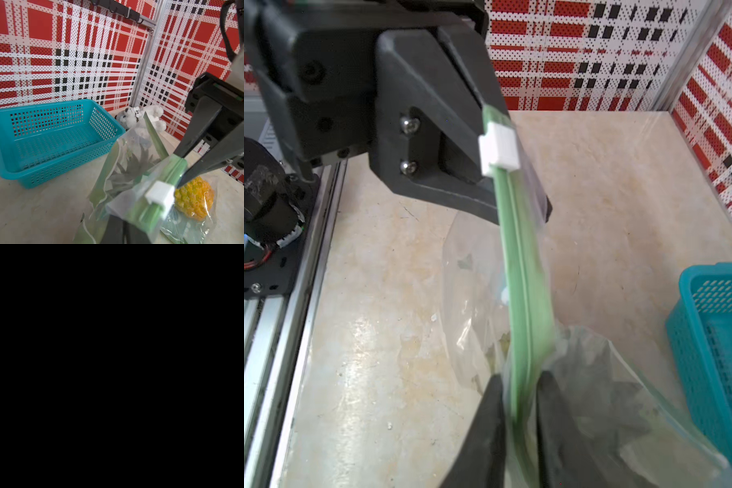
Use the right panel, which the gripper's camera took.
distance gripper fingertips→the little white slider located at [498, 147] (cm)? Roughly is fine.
The gap is 8 centimetres.
